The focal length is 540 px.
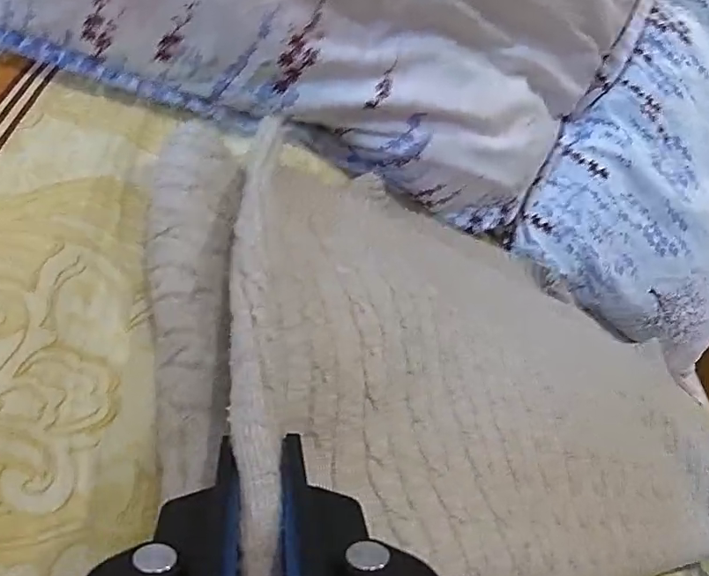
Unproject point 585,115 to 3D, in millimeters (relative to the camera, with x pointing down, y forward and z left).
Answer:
(-143, 407, -196)

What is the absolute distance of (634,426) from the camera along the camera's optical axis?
1.082 feet

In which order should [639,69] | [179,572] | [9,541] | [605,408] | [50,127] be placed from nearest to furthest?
[179,572]
[9,541]
[50,127]
[605,408]
[639,69]

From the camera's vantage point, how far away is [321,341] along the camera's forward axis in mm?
203

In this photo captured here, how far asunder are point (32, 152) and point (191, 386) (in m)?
0.12

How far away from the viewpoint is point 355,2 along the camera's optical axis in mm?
255

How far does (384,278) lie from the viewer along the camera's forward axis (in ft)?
0.85

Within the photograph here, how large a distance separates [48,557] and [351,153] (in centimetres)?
27.5

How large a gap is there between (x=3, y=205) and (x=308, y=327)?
0.12 metres

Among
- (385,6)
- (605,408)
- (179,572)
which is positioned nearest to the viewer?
(179,572)

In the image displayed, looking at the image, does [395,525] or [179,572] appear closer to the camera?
[179,572]

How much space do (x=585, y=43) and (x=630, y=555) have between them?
33.4cm

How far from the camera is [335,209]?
0.907 feet

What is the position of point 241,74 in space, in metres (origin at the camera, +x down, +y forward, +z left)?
(-0.111, 0.260, 0.055)

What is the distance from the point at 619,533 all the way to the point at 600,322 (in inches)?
10.70

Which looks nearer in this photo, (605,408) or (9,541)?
(9,541)

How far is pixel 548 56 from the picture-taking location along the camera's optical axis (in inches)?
13.44

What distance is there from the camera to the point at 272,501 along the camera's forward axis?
101 mm

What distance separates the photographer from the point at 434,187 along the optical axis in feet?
1.15

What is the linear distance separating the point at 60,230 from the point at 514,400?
21.4cm

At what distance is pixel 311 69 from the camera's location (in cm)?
26.9

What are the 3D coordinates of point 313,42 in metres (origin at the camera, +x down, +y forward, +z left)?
(-0.127, 0.260, 0.017)

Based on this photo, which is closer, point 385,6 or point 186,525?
point 186,525
